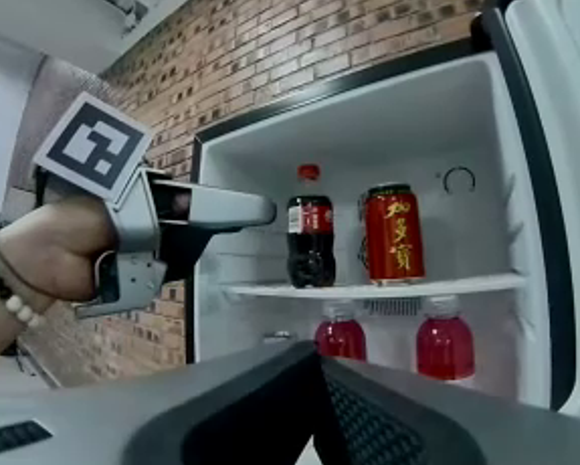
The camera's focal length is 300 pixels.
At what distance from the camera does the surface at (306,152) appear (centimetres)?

I'd say 42 cm.

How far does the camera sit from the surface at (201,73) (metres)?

The surface at (201,73) sits about 1.17 m away.

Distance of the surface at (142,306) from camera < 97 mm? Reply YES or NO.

NO

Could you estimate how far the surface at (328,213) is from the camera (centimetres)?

The surface at (328,213) sits about 37 cm away.

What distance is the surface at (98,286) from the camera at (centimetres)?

The depth is 22 cm.

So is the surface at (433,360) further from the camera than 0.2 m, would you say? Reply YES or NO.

YES

